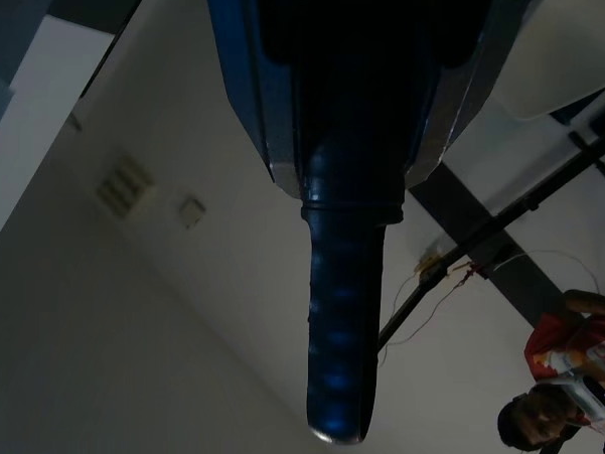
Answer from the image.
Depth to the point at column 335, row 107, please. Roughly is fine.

3 inches

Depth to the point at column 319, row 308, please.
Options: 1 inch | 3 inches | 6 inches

3 inches

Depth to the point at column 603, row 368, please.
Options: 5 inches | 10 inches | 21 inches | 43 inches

43 inches

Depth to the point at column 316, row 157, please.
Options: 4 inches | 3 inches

3 inches

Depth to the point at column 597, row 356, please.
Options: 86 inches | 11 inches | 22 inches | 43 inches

43 inches

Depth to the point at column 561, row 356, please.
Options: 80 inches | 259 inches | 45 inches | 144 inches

45 inches

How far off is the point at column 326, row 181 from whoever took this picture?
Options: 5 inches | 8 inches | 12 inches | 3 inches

3 inches

